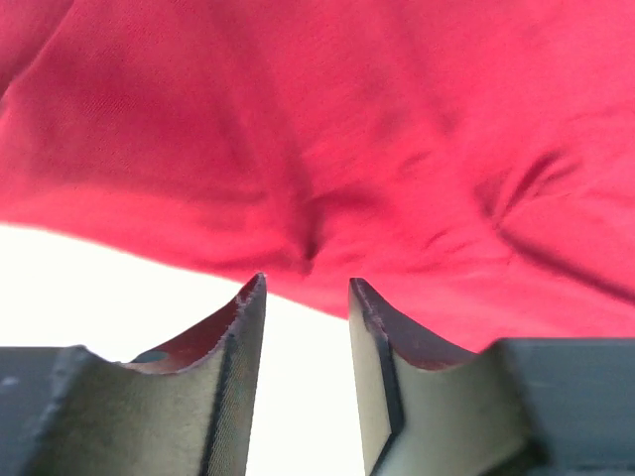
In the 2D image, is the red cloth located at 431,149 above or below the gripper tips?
above
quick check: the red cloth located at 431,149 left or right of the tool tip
right
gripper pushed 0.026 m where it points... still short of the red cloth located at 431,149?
yes
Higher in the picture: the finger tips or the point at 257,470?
the finger tips
